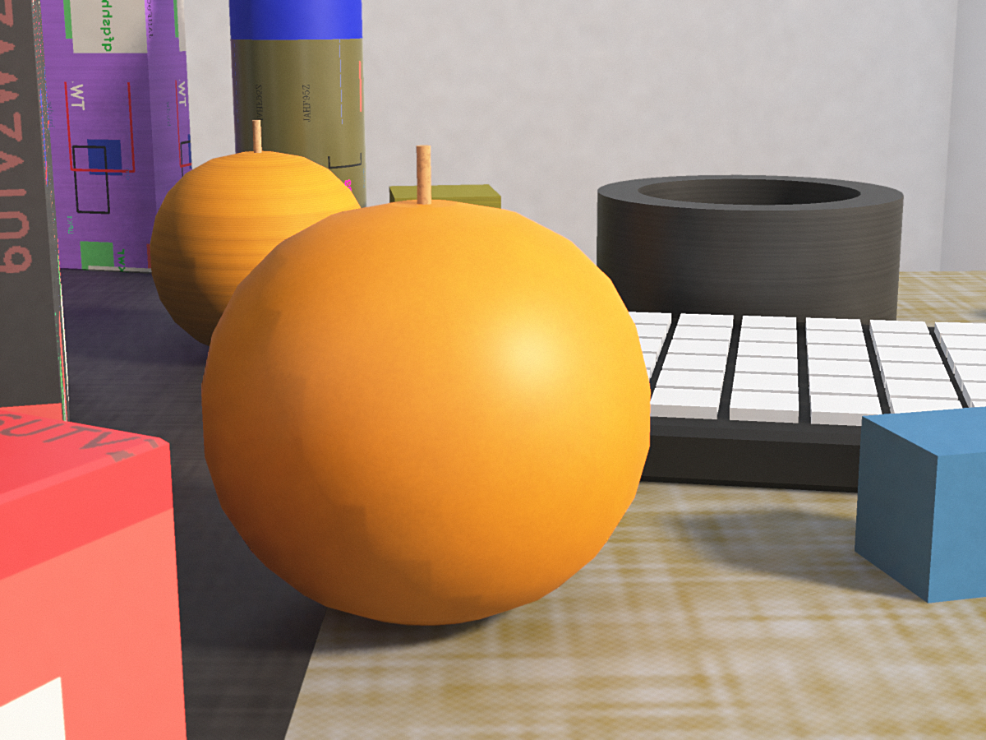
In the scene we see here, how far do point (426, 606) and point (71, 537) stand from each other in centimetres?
9.2

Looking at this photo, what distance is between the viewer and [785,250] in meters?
0.468

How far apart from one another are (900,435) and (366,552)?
0.111 metres

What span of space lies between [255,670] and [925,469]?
0.128 metres

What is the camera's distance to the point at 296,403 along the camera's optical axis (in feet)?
0.782

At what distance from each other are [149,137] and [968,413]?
1.354 ft

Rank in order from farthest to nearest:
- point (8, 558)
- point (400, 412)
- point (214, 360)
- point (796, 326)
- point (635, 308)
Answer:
1. point (635, 308)
2. point (796, 326)
3. point (214, 360)
4. point (400, 412)
5. point (8, 558)

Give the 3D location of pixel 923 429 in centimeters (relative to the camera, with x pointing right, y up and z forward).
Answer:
(8.4, -1.2, 29.2)

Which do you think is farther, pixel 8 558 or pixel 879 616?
pixel 879 616

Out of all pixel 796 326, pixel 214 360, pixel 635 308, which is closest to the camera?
pixel 214 360

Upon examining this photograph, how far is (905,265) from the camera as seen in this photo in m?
3.958

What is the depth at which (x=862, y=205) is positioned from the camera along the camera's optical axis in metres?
0.475

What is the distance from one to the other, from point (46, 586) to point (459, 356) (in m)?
0.087

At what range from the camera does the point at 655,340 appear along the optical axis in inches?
16.75

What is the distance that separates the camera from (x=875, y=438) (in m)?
0.297

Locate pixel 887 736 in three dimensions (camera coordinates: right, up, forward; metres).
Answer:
(0.061, -0.056, 0.230)

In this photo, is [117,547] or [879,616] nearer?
[117,547]

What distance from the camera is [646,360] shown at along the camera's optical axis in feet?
1.318

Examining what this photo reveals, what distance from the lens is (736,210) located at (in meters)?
0.466

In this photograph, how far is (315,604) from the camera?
28.1 centimetres

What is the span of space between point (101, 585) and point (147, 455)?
16mm

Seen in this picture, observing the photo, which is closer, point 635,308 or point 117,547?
point 117,547

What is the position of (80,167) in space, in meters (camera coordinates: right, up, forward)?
(-0.175, 0.086, 0.634)
